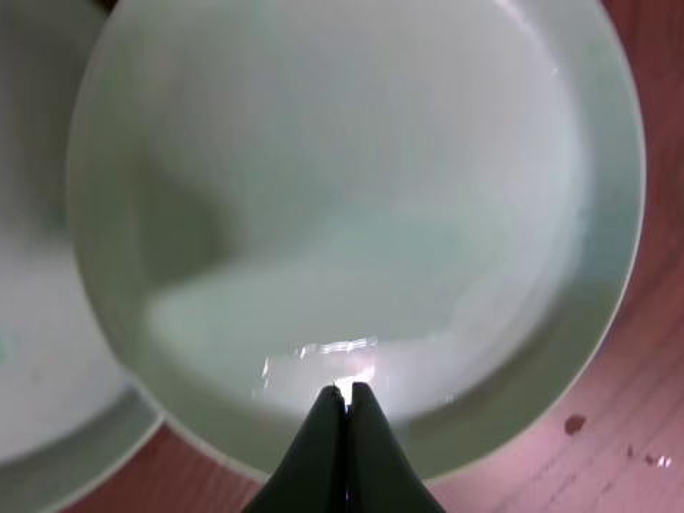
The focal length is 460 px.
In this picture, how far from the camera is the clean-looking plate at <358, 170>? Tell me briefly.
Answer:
The z-distance from the camera to the clean-looking plate at <358, 170> is 6.3 inches.
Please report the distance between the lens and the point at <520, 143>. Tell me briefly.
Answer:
Looking through the camera, the point at <520, 143> is about 6.7 inches away.
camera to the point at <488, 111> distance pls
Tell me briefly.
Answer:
The depth of the point at <488, 111> is 6.5 inches.
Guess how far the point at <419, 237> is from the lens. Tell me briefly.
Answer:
The point at <419, 237> sits 6.7 inches from the camera.
